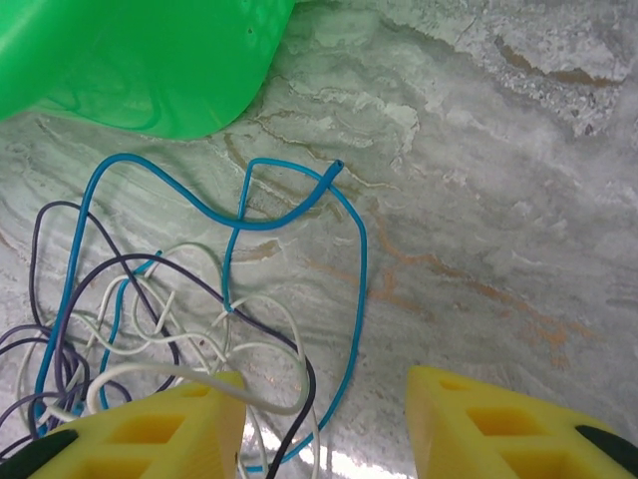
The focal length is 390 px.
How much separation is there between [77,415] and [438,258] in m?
0.16

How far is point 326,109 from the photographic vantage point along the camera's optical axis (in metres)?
0.14

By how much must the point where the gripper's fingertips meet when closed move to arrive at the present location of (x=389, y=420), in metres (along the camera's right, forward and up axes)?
(0.021, 0.031, -0.023)

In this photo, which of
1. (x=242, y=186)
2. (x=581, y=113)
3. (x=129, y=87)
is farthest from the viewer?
(x=242, y=186)

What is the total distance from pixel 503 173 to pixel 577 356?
58 millimetres

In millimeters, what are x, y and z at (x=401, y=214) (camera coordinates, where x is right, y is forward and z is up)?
(27, 132, 9)

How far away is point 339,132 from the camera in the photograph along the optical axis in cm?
14.2

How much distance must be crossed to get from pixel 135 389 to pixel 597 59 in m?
0.20

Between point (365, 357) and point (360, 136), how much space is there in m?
0.08

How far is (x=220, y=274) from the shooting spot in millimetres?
149

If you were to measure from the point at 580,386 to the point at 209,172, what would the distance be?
14.5 centimetres

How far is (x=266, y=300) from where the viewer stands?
142 mm

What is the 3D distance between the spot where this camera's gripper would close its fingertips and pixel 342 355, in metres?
0.04

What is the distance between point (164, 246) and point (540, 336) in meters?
0.14

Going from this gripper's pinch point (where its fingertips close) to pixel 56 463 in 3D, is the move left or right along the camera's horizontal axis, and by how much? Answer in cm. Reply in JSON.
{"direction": "left", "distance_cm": 4.0}

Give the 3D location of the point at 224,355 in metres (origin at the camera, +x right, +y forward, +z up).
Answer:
(-0.035, 0.144, -0.043)

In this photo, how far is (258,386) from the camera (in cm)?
13.9

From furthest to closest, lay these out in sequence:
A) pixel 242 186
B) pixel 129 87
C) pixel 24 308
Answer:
pixel 24 308, pixel 242 186, pixel 129 87

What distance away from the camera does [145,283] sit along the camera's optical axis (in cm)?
15.8

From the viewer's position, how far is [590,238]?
0.11 meters

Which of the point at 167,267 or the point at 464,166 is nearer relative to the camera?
the point at 464,166

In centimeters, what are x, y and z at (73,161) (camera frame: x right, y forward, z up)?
(-11.5, 18.0, 3.7)

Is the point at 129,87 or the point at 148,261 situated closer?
the point at 129,87

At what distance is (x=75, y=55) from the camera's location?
60 millimetres

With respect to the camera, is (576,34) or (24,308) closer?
(576,34)

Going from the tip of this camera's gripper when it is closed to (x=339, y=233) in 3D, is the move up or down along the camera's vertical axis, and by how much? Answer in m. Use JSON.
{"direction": "up", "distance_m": 0.038}

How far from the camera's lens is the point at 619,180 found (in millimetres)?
114
